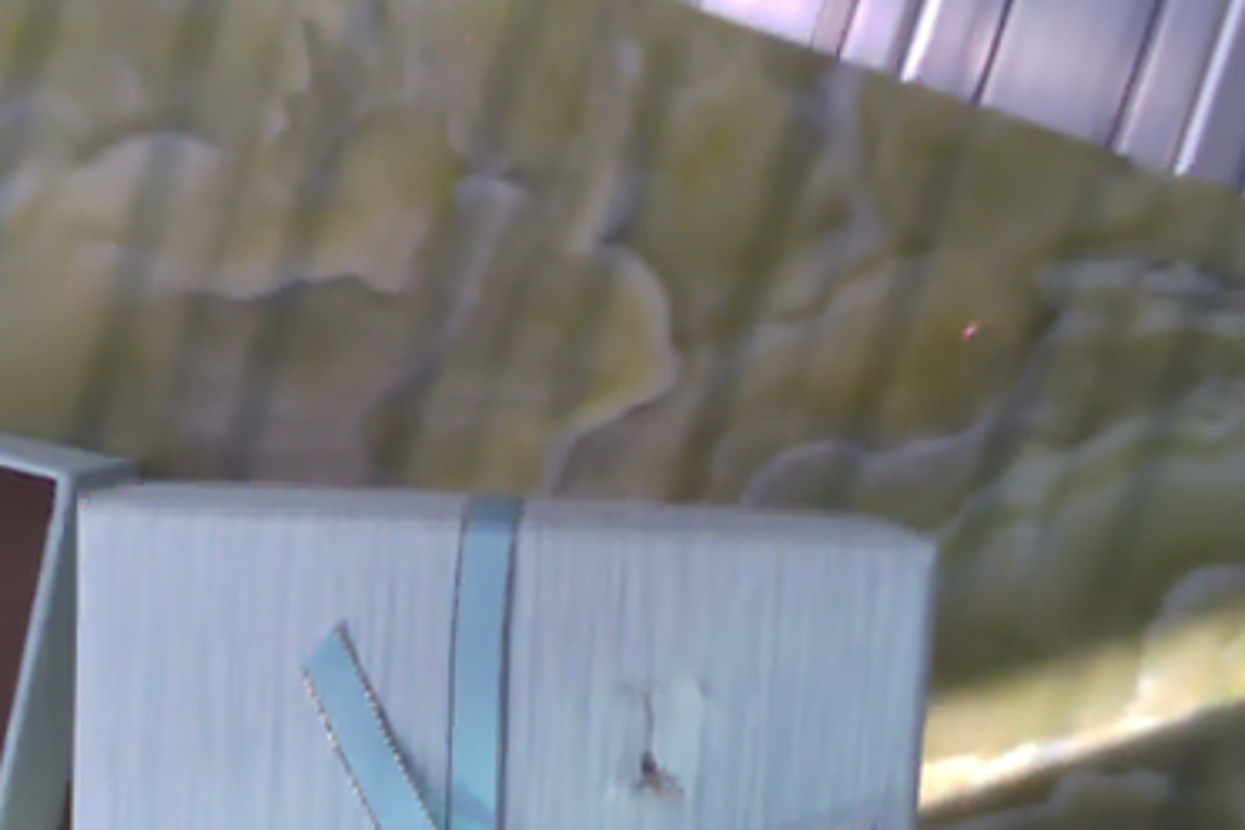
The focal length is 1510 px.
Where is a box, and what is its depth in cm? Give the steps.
Position in the image: (694, 701)
Endpoints: (75, 779), (911, 799)
Span in pixels = √((911 − 75)² + (799 − 779)²) = 836 px
True span ≈ 9.8 cm
Depth = focal length × true span ÷ span in pixels = 1510 × 9.8 ÷ 836 = 17.7 cm
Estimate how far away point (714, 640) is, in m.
0.175
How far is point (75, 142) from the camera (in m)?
0.380
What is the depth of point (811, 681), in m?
0.175
